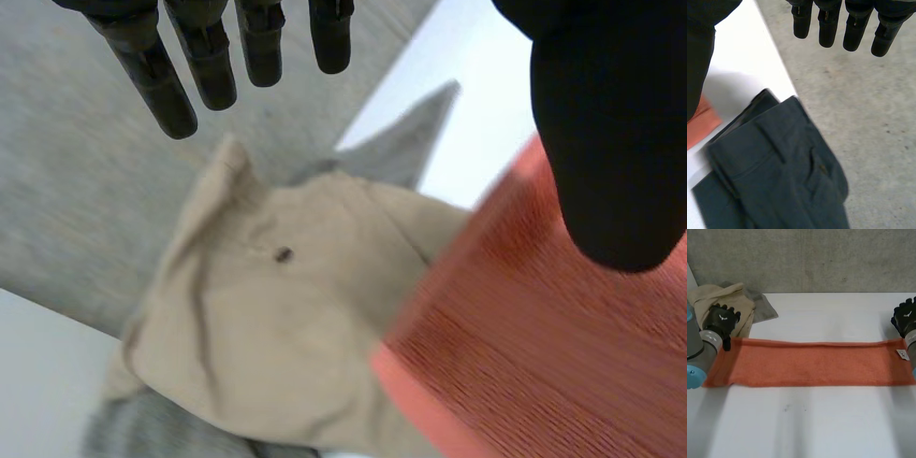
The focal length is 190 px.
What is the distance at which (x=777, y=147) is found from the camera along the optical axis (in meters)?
0.184

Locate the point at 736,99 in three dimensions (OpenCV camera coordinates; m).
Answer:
(-0.093, -0.022, 0.265)

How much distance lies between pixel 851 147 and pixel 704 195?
50.3 cm

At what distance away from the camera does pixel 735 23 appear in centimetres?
34.2

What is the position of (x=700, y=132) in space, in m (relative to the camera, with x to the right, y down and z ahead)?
(-0.102, 0.018, 0.185)

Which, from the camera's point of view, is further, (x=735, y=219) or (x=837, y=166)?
(x=837, y=166)

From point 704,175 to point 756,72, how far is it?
0.230m

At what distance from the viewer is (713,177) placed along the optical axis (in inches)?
6.80

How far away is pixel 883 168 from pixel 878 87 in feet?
0.850

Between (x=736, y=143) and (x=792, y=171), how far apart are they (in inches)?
2.52

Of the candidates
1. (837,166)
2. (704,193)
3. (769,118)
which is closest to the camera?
(704,193)

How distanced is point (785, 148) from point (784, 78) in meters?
0.347

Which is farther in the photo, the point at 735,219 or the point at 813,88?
the point at 813,88

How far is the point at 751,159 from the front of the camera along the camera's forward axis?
6.46 inches

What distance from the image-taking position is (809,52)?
529 mm

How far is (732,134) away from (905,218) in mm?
720

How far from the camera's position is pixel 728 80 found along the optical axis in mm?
260

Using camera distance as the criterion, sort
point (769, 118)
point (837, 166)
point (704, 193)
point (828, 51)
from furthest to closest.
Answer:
1. point (828, 51)
2. point (837, 166)
3. point (769, 118)
4. point (704, 193)

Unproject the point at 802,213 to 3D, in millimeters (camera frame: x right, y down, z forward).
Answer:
(1, 91, 173)

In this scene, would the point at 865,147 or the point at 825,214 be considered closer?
the point at 825,214

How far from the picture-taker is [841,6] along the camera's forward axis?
1.574 feet

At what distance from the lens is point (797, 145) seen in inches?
9.51

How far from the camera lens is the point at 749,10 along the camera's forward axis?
0.441 meters
